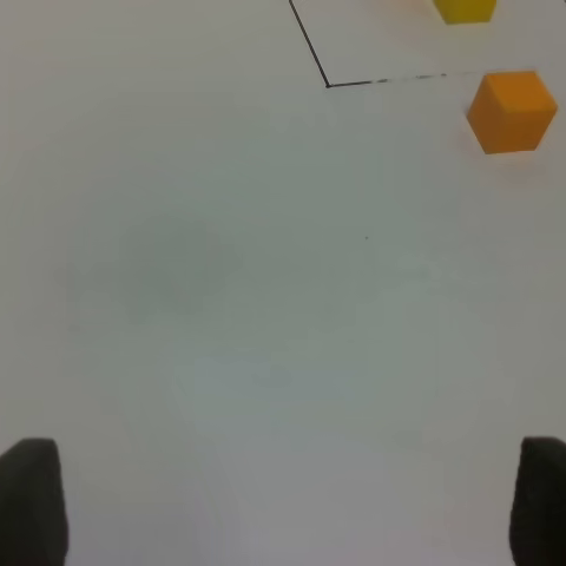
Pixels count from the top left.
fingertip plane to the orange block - 0.379 m
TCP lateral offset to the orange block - 0.154 m to the right
